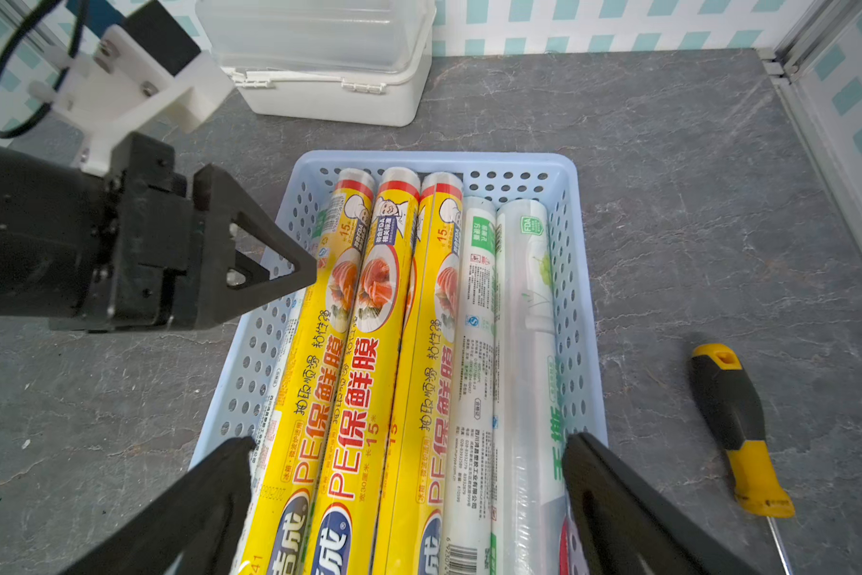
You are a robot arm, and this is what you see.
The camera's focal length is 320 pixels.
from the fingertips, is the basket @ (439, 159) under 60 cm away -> yep
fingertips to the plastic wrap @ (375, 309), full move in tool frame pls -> left: 2.4 cm, down: 3.8 cm, forward: 14.4 cm
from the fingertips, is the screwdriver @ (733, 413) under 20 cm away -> nope
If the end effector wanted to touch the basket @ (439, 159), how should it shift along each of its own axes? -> right: 3.0 cm, up: 4.8 cm, forward: 25.2 cm
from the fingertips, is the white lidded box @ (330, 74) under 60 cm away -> yep
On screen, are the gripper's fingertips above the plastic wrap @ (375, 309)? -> nope
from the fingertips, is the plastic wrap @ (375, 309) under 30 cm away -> yep
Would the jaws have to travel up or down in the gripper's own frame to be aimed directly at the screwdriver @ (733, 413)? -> down
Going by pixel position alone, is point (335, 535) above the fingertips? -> nope
